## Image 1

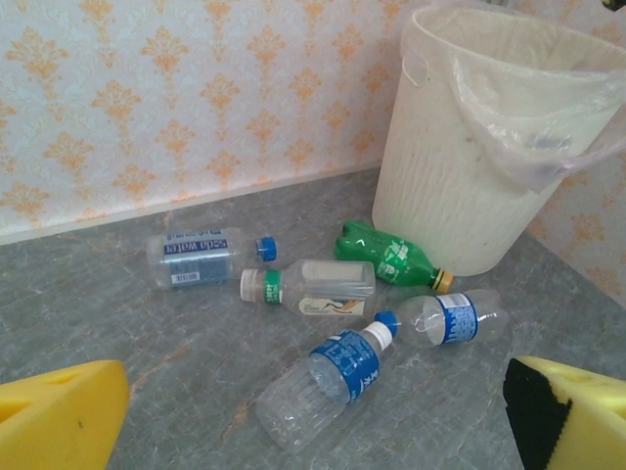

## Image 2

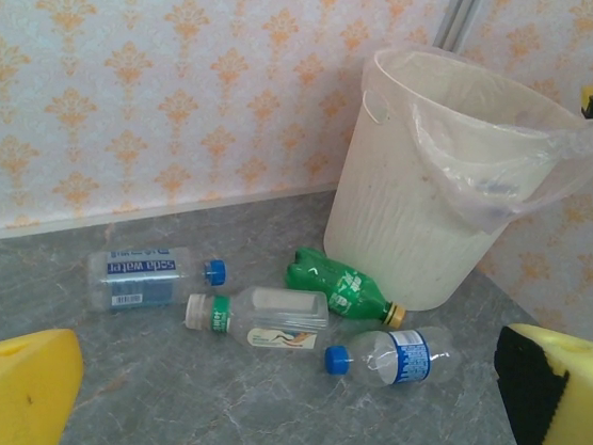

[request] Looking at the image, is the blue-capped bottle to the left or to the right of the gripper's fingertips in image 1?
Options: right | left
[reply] left
